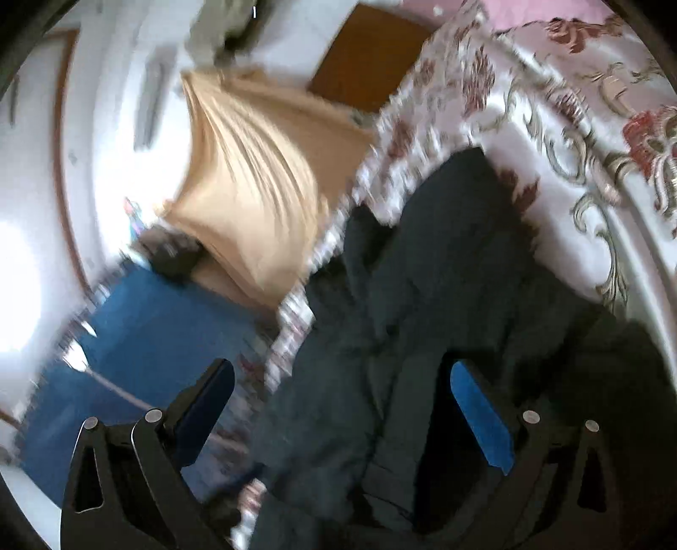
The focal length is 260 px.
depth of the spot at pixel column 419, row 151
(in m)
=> Around 0.452 m
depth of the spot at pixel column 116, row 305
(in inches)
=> Around 41.8 in
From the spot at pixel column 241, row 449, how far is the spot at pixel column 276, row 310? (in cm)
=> Around 86.8 cm
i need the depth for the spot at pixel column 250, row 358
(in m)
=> Around 1.227 m
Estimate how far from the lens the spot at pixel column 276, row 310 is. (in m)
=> Around 1.574 m
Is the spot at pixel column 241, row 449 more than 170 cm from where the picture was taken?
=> No
